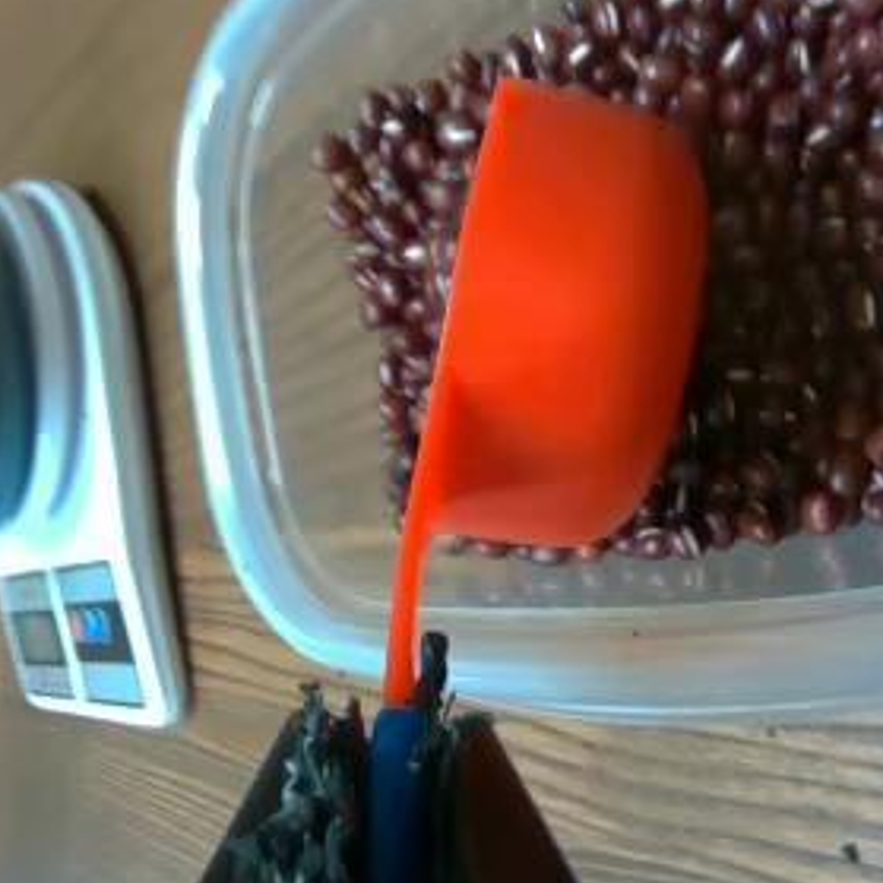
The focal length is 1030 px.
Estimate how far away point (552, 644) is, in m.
0.130
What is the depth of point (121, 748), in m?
0.424
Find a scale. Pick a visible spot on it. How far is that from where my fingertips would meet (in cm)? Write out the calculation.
Where the fingertips would meet: pixel (419, 768), depth ≈ 9.5 cm
Scale: pixel (74, 552), depth ≈ 39.5 cm
Forward = object depth - fingertip depth = 39.5 - 9.5 = 30.0 cm
Right of the fingertips ≈ -13.4 cm
Down from the fingertips ≈ 2.7 cm
Distance = sqrt(forward^2 + right^2 + down^2) = sqrt(30.0^2 + (-13.4)^2 + 2.7^2) = 33.0 cm
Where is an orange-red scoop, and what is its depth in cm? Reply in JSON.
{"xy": [580, 238], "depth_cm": 12.5}
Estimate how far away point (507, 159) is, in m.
0.128
